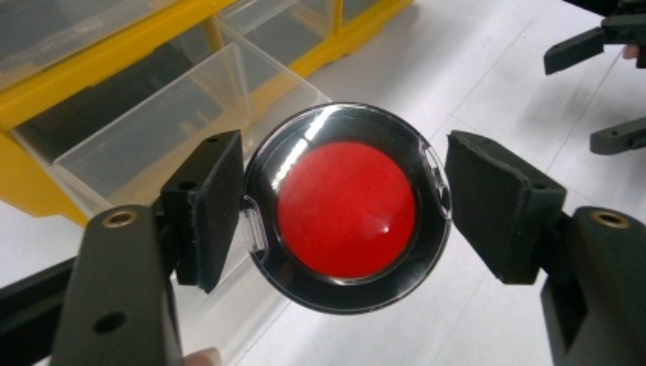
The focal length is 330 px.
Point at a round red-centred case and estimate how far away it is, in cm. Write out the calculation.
Location: (346, 208)
Endpoints: (347, 104), (347, 313)
Apparent size = 313 - 104 = 209 px
True size ~ 5.5 cm
Distance = focal length * true size / apparent size = 330 * 5.5 / 209 = 8.7 cm
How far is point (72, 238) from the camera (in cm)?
23.7
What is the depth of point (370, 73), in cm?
32.8
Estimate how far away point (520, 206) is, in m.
0.074
